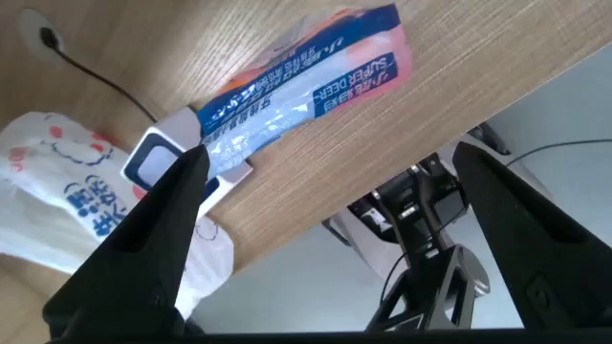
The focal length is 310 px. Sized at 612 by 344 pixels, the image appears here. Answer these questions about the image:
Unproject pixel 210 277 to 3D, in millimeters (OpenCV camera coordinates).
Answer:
(-129, 143, 422)

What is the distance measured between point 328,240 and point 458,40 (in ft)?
3.806

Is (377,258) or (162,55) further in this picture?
(377,258)

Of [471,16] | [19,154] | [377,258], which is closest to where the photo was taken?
[471,16]

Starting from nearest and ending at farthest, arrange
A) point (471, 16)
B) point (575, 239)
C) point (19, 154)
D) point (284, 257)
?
point (575, 239)
point (471, 16)
point (19, 154)
point (284, 257)

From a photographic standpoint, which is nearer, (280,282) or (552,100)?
(552,100)

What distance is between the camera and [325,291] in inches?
58.54

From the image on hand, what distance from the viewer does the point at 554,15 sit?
24.5cm

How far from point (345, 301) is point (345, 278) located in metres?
0.142

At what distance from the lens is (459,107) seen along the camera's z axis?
29.2cm

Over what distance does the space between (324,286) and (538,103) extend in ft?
3.615

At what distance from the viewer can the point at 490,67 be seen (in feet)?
0.889

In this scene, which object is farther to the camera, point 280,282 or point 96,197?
point 280,282

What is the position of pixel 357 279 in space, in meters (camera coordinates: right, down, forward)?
(0.228, 0.482, 1.402)

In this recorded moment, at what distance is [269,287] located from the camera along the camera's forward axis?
1579 mm

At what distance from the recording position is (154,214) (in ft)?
0.280

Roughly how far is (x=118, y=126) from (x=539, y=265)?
457 mm

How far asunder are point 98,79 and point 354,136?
0.323 meters

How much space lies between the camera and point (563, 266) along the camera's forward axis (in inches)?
2.82

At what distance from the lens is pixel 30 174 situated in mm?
318

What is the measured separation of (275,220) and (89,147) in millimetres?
246

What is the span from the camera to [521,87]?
273 millimetres

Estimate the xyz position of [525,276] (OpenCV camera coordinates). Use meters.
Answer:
(0.060, 0.029, 0.085)
